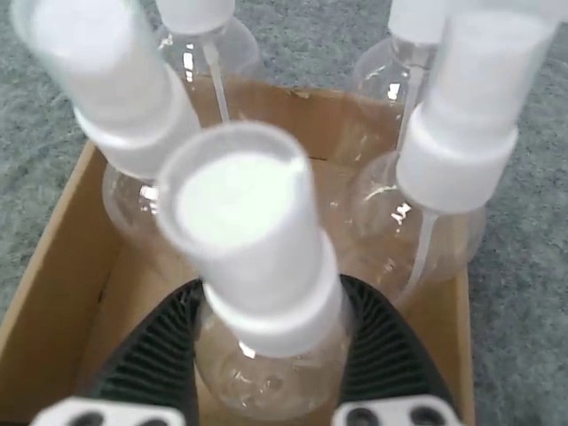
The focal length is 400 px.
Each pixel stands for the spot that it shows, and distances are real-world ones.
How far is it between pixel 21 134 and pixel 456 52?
253 millimetres

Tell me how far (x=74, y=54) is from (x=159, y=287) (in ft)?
0.48

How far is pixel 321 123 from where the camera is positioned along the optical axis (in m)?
0.21

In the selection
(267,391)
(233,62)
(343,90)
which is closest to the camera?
(267,391)

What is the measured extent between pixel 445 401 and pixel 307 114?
0.15m

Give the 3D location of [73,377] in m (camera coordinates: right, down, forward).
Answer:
(-0.095, 0.071, 0.174)

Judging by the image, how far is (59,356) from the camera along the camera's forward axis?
0.16 metres

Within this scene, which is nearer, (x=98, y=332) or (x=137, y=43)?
(x=137, y=43)

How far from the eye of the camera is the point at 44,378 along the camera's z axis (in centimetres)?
15.5

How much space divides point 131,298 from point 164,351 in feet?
0.37

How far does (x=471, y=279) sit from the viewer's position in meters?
0.21

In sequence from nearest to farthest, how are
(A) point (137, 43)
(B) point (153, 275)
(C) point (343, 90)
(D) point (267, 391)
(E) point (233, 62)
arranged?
1. (A) point (137, 43)
2. (D) point (267, 391)
3. (E) point (233, 62)
4. (B) point (153, 275)
5. (C) point (343, 90)

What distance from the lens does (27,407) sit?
0.15 m

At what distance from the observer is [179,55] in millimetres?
137

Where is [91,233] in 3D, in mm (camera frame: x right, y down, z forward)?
(-88, 9, 178)

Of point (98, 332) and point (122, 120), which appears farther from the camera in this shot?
point (98, 332)

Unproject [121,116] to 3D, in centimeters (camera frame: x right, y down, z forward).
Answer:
(-3.3, -1.9, 7.9)

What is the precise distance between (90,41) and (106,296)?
0.510ft

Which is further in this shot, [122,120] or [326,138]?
[326,138]

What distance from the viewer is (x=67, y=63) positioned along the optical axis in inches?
2.58

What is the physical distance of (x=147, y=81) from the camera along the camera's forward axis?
76mm

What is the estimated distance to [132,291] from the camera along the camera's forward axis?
19.5cm
